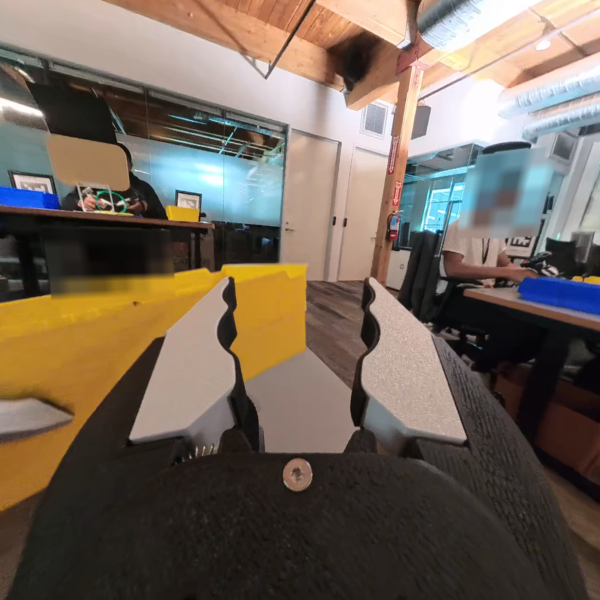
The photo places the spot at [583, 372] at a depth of 4.2 ft.
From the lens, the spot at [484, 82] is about 11.9 ft away.
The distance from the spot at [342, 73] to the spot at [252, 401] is 16.6 ft.
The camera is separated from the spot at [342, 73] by 12.6 ft.
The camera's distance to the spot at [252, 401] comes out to 1.1 ft.
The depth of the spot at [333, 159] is 14.1 ft.
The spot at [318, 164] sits 13.8 ft from the camera.
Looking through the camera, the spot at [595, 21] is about 9.3 ft away.
